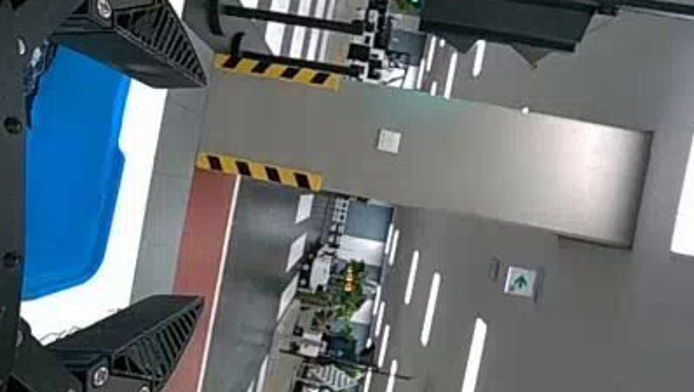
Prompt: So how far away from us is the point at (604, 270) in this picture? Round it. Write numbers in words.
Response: Two hundred thirty-six centimetres.

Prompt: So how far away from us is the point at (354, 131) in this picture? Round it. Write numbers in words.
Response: Two hundred twenty-two centimetres.

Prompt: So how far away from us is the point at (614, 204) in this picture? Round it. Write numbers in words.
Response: Two hundred nineteen centimetres.

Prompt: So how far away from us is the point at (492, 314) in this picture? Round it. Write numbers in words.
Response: Three hundred seventy-seven centimetres.

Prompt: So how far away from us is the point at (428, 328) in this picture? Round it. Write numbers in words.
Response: Five hundred seventy-four centimetres.

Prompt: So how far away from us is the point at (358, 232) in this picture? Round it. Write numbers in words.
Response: Seven hundred eighty-seven centimetres.

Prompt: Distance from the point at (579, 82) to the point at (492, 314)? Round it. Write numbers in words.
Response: Two hundred twenty-six centimetres.

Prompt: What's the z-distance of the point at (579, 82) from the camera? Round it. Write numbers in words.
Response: Three hundred two centimetres.

